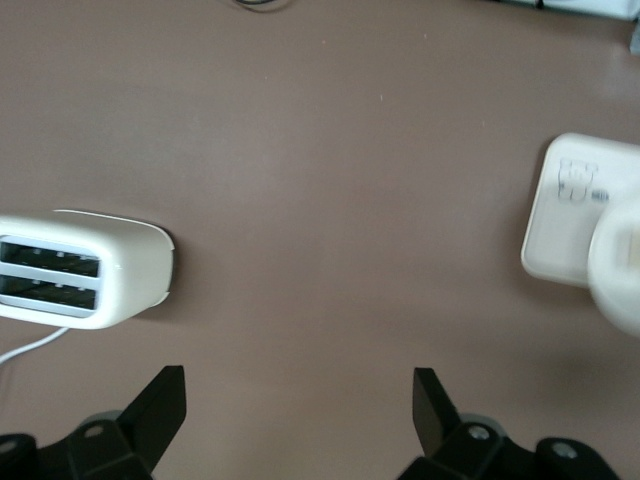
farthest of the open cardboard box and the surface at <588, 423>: not in the image
cream toaster visible: Y
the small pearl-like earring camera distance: not in frame
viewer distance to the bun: no bun in view
